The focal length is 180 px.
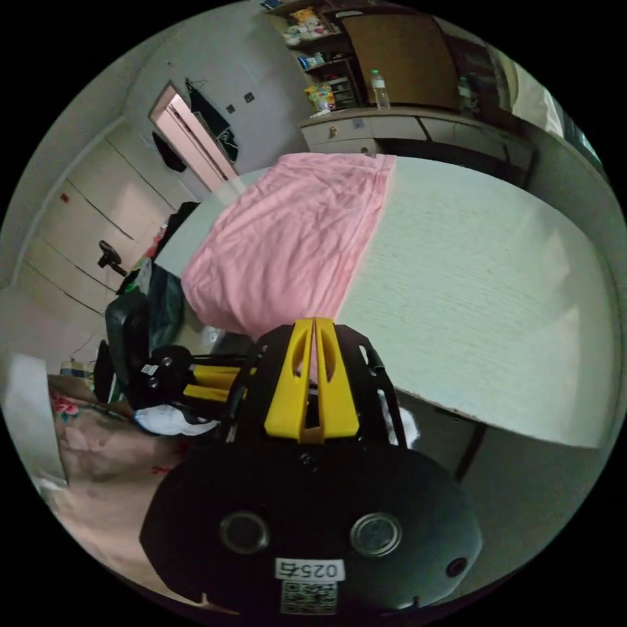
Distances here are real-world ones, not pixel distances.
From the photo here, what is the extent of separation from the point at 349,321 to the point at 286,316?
67 millimetres

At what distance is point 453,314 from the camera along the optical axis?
14.9 centimetres

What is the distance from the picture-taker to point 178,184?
176.2 cm

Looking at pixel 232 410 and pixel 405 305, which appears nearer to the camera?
pixel 232 410

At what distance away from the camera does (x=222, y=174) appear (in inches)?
71.24

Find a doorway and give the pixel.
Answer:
[189,141]

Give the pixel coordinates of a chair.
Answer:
(130, 326)

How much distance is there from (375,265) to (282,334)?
14.6 cm

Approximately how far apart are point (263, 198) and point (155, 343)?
2.098 feet

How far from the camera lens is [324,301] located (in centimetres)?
19.1

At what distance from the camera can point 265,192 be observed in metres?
0.33

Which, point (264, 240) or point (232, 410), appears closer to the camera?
point (232, 410)

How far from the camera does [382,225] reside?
213 millimetres

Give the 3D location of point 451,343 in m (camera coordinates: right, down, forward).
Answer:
(0.124, 0.021, 0.141)

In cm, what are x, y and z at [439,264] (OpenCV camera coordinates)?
(13.4, -6.0, 17.1)

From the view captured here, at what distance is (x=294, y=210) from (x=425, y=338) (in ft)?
0.87

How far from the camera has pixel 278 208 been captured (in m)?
0.29

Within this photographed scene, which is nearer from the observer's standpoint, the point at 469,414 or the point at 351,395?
the point at 351,395

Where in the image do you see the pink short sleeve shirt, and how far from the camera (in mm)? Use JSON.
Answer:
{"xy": [294, 235], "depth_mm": 243}

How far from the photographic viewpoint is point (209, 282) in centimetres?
27.2

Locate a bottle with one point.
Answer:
[377,81]

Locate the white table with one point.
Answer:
(490, 294)
